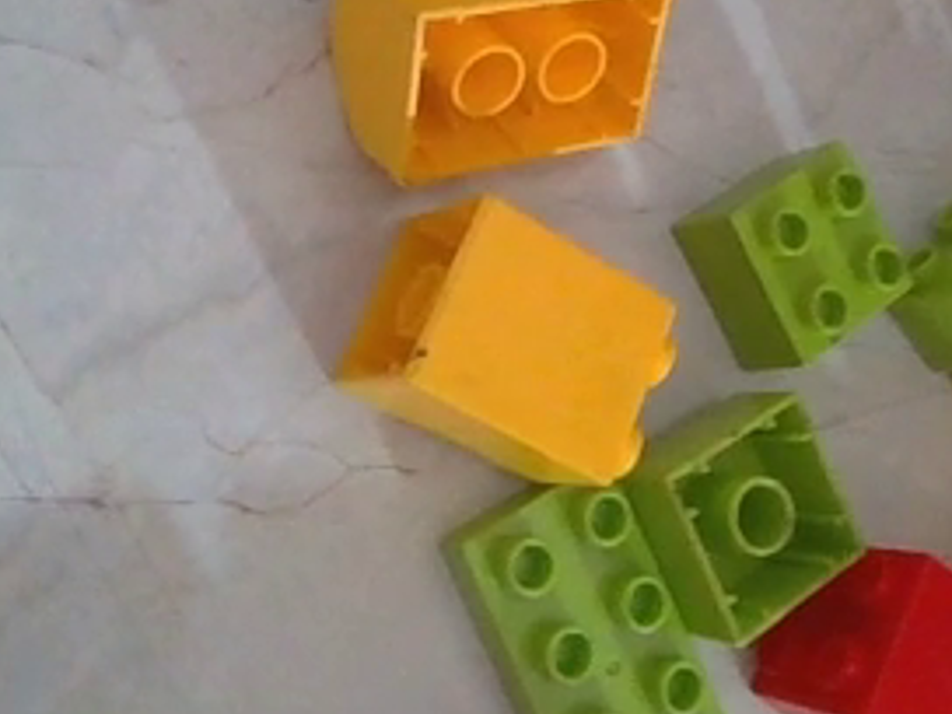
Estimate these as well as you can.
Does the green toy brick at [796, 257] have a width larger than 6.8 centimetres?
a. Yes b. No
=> b. No
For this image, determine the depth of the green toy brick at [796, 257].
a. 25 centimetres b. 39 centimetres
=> a. 25 centimetres
